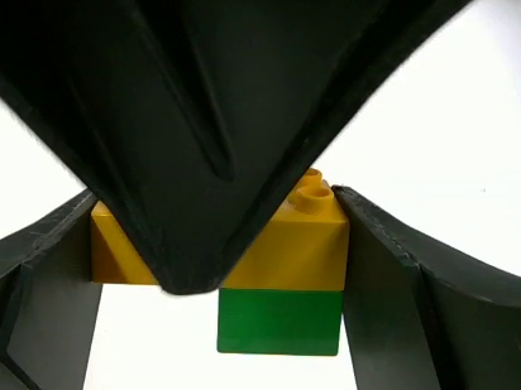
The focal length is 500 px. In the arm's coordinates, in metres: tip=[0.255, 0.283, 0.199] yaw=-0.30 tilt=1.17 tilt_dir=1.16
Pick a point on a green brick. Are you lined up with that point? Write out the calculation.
Green brick: pixel (294, 323)
Where the gripper would land if lowered straight down: (218, 196)
Offset right in the image ≈ 0.014 m
Offset up in the image ≈ -0.034 m
Image right, in the arm's axes = (cos(yaw), sin(yaw)) = (cos(-0.30), sin(-0.30)) = (0.955, -0.296)
Image up, in the arm's axes = (-sin(yaw), cos(yaw)) = (0.296, 0.955)
Move = offset right * image right + offset up * image up = 0.014 * (0.955, -0.296) + (-0.034) * (0.296, 0.955) = (0.003, -0.037) m
Goal = tip + move = (0.255, 0.283) + (0.003, -0.037) = (0.258, 0.246) m
Distance to move = sqrt(0.003^2 + (-0.037)^2) = 0.037 m
Lined up (within 0.02 m)? 0.037 >= 0.02, so no
